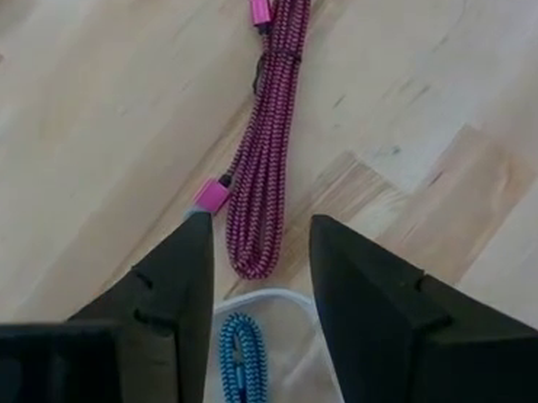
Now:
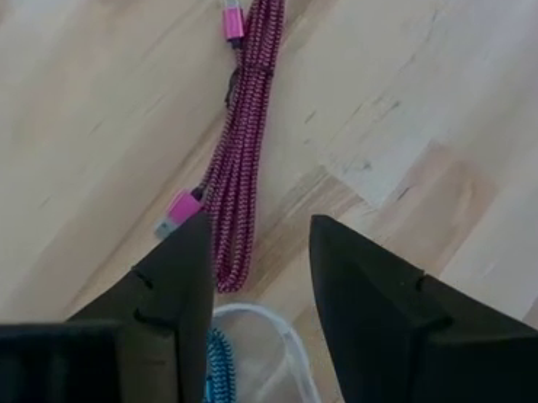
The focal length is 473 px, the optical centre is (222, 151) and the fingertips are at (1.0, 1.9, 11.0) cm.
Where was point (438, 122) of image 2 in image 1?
[471, 106]
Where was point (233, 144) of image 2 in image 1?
[261, 131]
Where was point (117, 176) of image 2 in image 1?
[144, 165]
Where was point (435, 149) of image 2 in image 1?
[469, 133]
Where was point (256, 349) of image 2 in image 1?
[286, 335]
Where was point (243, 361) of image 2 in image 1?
[272, 347]
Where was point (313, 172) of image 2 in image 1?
[342, 158]
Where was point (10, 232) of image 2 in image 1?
[39, 222]
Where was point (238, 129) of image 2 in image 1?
[266, 115]
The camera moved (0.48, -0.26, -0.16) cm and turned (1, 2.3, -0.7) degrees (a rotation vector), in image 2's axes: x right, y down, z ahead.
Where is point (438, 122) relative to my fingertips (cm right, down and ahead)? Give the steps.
Match in image 1: (471, 106)
Lens distortion: small
With the camera's turn undone = (471, 106) rotated by (-1, -2.3, 0.7) degrees = (447, 118)
Parallax in x = 447 − 438 = 9 px, too small to triangulate
Depth by eye ≈ 25.6 cm
Right of the camera = (x − centre x) × depth / focal length = (438 − 222) × 25.6 / 473 = 11.7 cm
Down from the camera = (y − centre y) × depth / focal length = (122 − 151) × 25.6 / 473 = -1.6 cm
From the fingertips = (right, down, depth) − fingertips = (11.7, -1.6, 25.6) − (1.0, 1.9, 11.0) = (10.7, -3.5, 14.6) cm
Between the fingers? no
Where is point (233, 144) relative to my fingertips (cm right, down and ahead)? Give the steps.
Match in image 1: (261, 131)
Lens distortion: small
With the camera's turn undone = (261, 131) rotated by (-1, -2.3, 0.7) degrees = (242, 140)
Parallax in x = 242 − 233 = 9 px, too small to triangulate
Depth by eye ≈ 25.6 cm
Right of the camera = (x − centre x) × depth / focal length = (233 − 222) × 25.6 / 473 = 0.6 cm
Down from the camera = (y − centre y) × depth / focal length = (144 − 151) × 25.6 / 473 = -0.4 cm
From the fingertips = (right, down, depth) − fingertips = (0.6, -0.4, 25.6) − (1.0, 1.9, 11.0) = (-0.4, -2.3, 14.6) cm
Between the fingers? no
